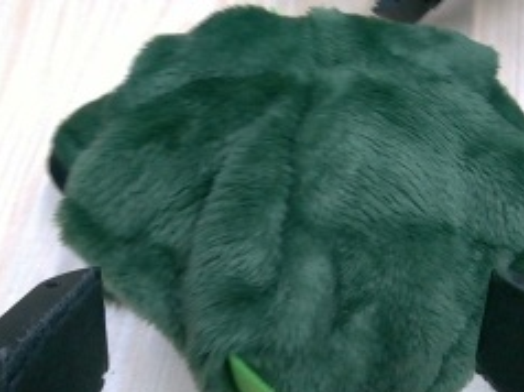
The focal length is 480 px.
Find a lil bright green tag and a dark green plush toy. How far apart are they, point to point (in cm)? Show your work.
Lil bright green tag: at (252, 386), depth ≈ 11.7 cm
Dark green plush toy: at (311, 210), depth ≈ 12.1 cm
Difference across the image ≈ 4.6 cm
Depth difference = 12.1 - 11.7 = 0.4 cm
Straight-line distance = sqrt(difference across the image^2 + depth difference^2) = sqrt(4.6^2 + 0.4^2) = 4.6 cm
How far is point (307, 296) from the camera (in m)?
0.12
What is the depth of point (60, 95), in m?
0.22
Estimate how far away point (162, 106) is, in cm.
13.6
